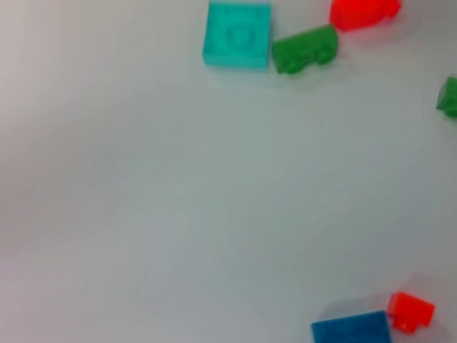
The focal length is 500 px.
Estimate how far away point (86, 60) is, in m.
0.260
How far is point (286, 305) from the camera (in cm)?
22.4
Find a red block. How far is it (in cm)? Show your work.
Position in the image: (411, 312)
Opposite edges: (388, 306), (429, 322)
Apparent span = sqrt((429 - 388)**2 + (322 - 306)**2) = 44 px
True span ~ 1.8 cm
Distance from the camera = focal length * true span / apparent span = 500 * 1.8 / 44 = 20.5 cm
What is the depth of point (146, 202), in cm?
23.8
